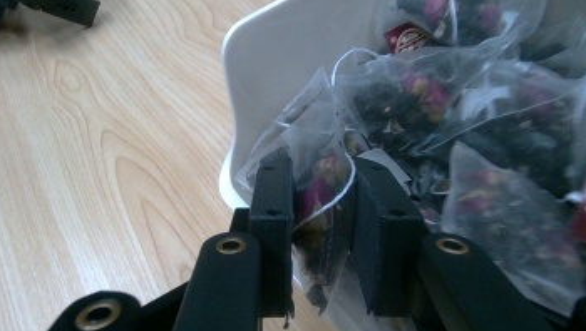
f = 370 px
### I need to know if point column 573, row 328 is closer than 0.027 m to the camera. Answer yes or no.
No

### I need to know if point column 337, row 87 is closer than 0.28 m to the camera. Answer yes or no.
Yes

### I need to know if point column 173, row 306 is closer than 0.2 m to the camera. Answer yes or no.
Yes

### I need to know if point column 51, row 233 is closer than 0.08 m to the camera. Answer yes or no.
No

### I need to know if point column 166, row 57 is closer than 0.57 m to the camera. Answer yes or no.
Yes

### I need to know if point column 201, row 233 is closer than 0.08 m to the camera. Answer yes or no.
No

